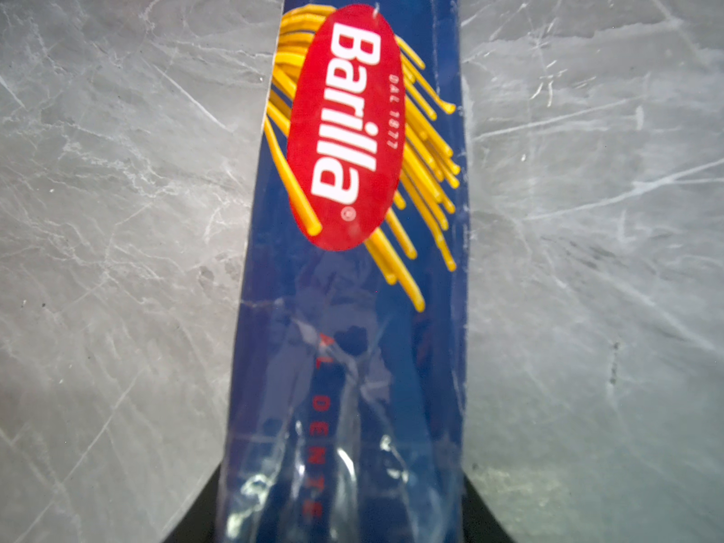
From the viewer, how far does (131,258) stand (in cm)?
12.7

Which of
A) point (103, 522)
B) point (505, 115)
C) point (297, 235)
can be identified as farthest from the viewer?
point (505, 115)

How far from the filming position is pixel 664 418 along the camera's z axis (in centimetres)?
10.0

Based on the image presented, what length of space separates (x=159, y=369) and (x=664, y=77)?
233 millimetres

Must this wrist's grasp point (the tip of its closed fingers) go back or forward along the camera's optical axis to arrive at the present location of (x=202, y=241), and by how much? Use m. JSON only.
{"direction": "forward", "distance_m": 0.031}

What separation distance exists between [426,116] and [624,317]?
0.300 feet

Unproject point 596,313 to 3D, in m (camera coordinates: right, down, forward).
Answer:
(0.079, 0.013, 0.110)

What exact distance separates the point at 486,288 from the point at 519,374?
28 mm

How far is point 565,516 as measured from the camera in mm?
95

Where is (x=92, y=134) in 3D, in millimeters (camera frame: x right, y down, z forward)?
(-139, -66, 147)

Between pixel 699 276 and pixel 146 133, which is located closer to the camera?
pixel 699 276

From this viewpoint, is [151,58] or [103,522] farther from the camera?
[151,58]

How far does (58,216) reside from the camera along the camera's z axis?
0.443 feet

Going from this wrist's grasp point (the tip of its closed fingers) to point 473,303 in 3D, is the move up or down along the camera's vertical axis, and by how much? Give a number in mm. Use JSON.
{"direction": "up", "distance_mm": 37}

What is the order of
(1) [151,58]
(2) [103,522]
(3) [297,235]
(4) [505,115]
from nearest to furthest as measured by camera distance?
(3) [297,235]
(2) [103,522]
(4) [505,115]
(1) [151,58]

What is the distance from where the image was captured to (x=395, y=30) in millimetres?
100

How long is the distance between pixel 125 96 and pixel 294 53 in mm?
122

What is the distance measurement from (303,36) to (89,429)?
15.2 cm

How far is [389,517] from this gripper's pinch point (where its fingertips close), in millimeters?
37

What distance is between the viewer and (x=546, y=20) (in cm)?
14.7

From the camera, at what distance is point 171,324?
11.7 cm

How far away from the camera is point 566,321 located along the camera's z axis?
0.110 meters

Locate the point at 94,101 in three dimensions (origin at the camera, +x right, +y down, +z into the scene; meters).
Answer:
(-0.145, -0.086, 0.154)

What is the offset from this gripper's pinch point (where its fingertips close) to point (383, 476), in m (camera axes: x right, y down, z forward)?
(0.011, -0.010, -0.033)

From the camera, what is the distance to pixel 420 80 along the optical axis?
0.097 meters

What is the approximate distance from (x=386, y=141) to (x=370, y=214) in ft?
0.074

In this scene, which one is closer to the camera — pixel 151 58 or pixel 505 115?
pixel 505 115
